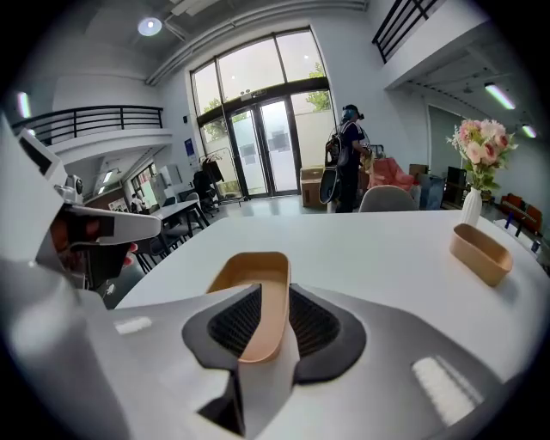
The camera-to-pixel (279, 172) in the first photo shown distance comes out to 10.7 ft.
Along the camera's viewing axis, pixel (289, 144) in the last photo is 9.5 ft out.
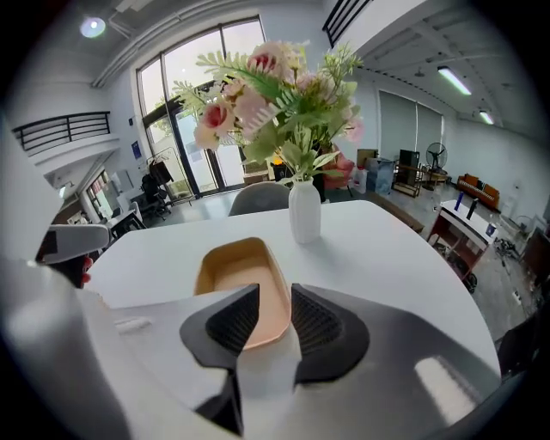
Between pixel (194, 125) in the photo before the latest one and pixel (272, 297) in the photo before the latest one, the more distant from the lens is pixel (194, 125) in the photo before the latest one.
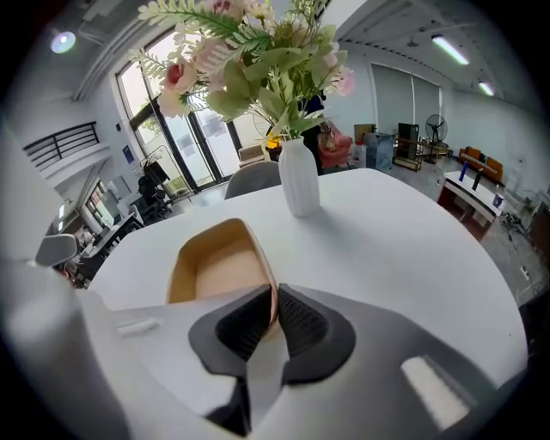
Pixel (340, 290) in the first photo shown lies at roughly 0.6 ft from the camera.
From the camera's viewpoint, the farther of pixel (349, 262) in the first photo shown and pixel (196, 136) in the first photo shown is pixel (196, 136) in the first photo shown.
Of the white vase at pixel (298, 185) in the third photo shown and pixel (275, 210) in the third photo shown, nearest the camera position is the white vase at pixel (298, 185) in the third photo shown.
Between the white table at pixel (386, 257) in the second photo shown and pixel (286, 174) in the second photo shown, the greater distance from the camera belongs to pixel (286, 174) in the second photo shown.
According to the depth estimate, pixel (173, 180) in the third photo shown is 10.1 ft from the camera.
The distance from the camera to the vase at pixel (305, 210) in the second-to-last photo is 0.7 ft.
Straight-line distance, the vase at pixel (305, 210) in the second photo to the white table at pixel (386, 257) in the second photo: 0.6 ft.
